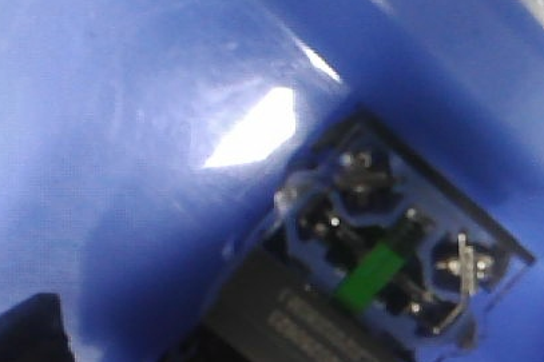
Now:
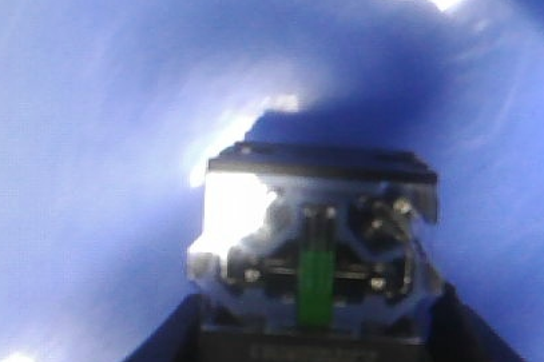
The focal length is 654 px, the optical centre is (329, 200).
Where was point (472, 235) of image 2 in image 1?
hidden
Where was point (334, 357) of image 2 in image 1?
moved
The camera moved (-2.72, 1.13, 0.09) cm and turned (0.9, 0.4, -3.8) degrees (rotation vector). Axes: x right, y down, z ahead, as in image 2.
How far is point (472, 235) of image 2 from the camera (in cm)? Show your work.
In image 1: hidden, so can't triangulate
Depth: about 12.8 cm
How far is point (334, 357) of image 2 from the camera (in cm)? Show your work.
In image 1: it moved, so can't triangulate
Depth: about 10.0 cm
